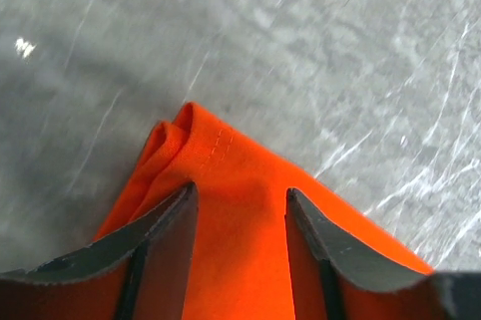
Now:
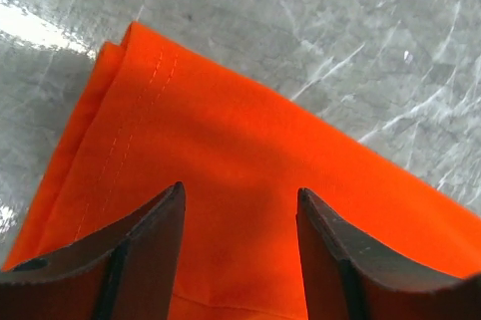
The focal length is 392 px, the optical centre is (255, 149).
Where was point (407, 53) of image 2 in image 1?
[404, 138]
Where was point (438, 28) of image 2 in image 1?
[430, 115]
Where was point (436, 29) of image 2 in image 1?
[428, 116]
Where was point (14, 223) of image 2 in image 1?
out of view
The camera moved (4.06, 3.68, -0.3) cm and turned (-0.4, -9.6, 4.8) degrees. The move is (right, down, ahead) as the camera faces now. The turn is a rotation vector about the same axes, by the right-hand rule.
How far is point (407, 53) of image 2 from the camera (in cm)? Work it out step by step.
Same point in image 1: (404, 138)
Lens distortion: small
Corrected for the turn = (404, 138) rotated by (0.4, 9.6, -4.8) degrees = (483, 118)
Parallax in x = 483 - 407 = 76 px
Pixels from centre = 483 - 255 = 228 px
Depth = (focal length * move right - pixels from centre * move ahead) / parallax = (392 * 4.06 - 228 * (-0.3)) / 76 = (1591.52 - (-68.4)) / 76 = 1659.92 / 76 = 21.8 cm
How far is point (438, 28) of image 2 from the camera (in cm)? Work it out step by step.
Same point in image 1: (430, 115)
Lens distortion: small
Corrected for the turn = (430, 115) rotated by (0.4, 9.6, -4.8) degrees = (512, 90)
Parallax in x = 512 - 438 = 74 px
Pixels from centre = 512 - 255 = 257 px
Depth = (focal length * move right - pixels from centre * move ahead) / parallax = (392 * 4.06 - 257 * (-0.3)) / 74 = (1591.52 - (-77.1)) / 74 = 1668.62 / 74 = 22.5 cm
